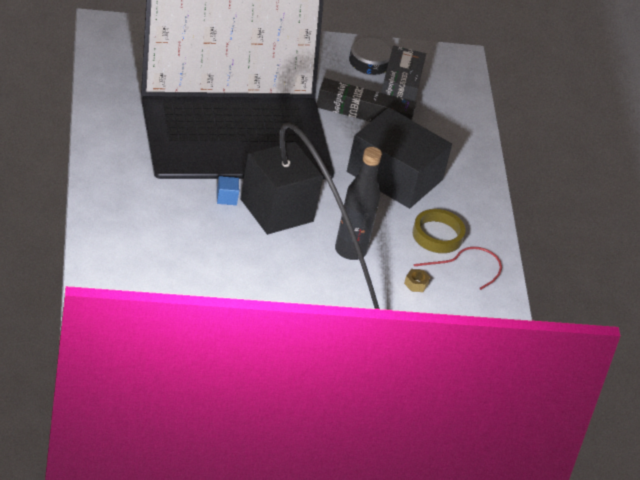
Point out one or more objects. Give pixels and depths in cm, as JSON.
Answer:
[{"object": "block", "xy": [227, 190], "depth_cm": 389.4}]

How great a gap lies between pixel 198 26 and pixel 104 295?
994 mm

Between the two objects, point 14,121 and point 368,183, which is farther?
point 14,121

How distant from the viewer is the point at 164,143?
3999 mm

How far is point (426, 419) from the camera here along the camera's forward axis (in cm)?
341.8

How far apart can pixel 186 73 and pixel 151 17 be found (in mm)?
132

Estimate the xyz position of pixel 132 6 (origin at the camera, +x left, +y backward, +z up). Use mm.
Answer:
(476, -5441, 593)

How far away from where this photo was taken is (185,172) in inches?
155.45

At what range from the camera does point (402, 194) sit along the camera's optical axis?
3.981 meters

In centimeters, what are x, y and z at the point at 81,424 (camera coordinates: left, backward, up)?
(37.6, -338.3, -29.1)

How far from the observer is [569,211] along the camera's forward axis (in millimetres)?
5121

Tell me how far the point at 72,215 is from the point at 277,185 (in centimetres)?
37.2

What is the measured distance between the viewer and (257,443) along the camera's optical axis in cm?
343.6

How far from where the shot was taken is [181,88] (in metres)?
4.101

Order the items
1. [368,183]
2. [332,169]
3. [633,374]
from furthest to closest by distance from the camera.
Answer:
1. [633,374]
2. [332,169]
3. [368,183]

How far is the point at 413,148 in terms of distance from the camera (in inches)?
156.48

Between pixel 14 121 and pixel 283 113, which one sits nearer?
pixel 283 113

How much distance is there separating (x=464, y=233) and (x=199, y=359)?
2.623 ft
